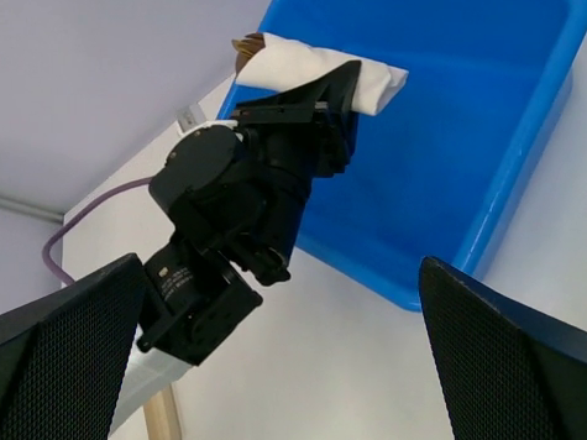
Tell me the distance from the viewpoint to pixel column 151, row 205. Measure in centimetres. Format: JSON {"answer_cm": 90.7}
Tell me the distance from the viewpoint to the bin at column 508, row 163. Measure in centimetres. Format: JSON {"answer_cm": 37.7}
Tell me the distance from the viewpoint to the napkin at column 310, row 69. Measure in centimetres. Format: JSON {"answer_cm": 45.6}
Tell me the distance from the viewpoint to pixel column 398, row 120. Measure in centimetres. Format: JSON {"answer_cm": 60.6}
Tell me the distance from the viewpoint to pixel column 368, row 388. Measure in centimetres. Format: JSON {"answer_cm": 53.9}
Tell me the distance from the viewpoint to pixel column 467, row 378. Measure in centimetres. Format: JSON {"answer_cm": 11.2}
